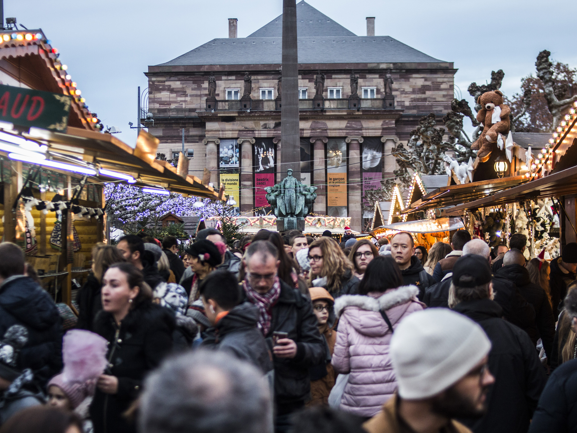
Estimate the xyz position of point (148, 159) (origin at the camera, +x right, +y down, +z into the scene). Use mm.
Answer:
(-1431, -580, 6177)

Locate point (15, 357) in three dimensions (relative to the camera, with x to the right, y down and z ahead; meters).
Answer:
(-1.50, 0.78, 3.34)

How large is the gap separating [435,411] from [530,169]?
11.3m

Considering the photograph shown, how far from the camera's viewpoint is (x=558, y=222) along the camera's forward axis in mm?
12213

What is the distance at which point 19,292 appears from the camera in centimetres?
361

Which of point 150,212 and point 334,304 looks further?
point 150,212

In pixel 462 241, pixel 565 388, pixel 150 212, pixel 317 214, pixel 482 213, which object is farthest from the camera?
pixel 317 214

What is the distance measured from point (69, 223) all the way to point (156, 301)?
686 centimetres

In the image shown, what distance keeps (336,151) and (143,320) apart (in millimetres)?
55651

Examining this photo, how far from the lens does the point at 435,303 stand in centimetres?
530

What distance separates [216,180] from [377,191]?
1512cm

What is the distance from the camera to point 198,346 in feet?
12.3

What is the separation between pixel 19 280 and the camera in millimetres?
3690

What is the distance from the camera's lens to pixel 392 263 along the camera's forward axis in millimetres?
3896

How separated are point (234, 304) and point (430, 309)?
1461 mm

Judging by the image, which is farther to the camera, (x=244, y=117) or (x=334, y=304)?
(x=244, y=117)

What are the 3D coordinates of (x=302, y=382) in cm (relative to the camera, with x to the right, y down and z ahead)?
(9, 104, 380)

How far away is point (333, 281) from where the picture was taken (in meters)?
5.72

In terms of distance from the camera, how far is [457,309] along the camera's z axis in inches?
140

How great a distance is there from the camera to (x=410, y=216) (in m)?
27.2

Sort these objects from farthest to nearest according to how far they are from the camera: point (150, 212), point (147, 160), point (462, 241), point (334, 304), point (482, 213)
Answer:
1. point (150, 212)
2. point (482, 213)
3. point (462, 241)
4. point (147, 160)
5. point (334, 304)

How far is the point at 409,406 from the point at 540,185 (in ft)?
18.2

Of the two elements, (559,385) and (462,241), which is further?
(462,241)
